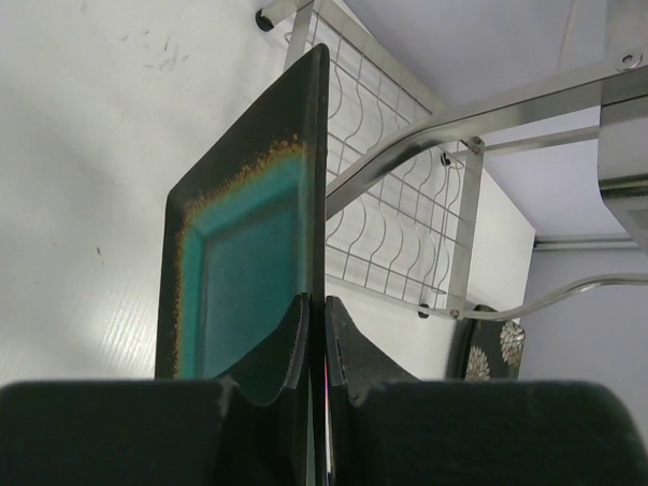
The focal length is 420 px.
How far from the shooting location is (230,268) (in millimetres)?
194

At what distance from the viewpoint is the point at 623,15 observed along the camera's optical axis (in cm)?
19.6

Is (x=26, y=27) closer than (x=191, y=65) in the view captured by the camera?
Yes

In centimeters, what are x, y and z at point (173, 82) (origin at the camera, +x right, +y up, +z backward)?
(-14.6, 15.6, -41.1)

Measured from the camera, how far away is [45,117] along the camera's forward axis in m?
0.341

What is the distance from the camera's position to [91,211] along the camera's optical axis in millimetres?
360

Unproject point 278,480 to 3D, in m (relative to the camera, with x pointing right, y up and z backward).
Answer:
(-0.007, -0.036, -0.062)

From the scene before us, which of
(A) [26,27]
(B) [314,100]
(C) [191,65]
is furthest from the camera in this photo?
(C) [191,65]

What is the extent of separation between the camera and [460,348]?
728 millimetres

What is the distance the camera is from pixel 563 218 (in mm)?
907

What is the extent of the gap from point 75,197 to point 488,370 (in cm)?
71.2

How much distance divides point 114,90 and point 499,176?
715mm

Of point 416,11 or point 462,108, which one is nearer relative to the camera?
point 462,108

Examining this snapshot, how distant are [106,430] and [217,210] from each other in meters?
0.186

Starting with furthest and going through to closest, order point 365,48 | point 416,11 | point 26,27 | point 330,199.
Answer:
point 416,11 > point 365,48 > point 26,27 > point 330,199

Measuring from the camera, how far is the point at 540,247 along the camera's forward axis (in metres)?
1.011

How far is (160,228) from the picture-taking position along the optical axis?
0.398 metres

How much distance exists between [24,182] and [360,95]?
36.3cm

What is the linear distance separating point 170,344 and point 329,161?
0.985 ft

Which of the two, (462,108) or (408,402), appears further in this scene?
(462,108)

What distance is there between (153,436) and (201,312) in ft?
0.628

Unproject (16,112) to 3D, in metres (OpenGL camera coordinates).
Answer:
(-0.240, 0.102, -0.328)

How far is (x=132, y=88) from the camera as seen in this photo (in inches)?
15.17
